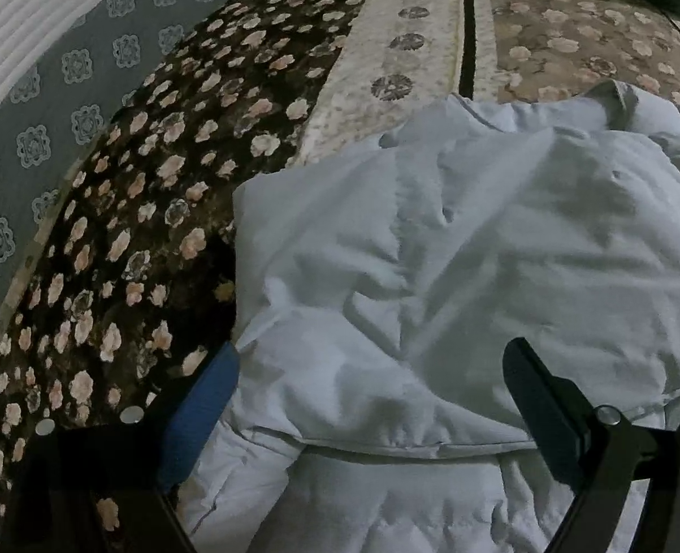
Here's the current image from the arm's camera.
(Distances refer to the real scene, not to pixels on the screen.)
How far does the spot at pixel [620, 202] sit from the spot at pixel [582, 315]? Straight line: 7.0 centimeters.
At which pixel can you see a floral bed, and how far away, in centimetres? [267, 75], 47.2 centimeters
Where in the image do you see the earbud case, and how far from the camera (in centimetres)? This image doesn't seem to have an earbud case in it.
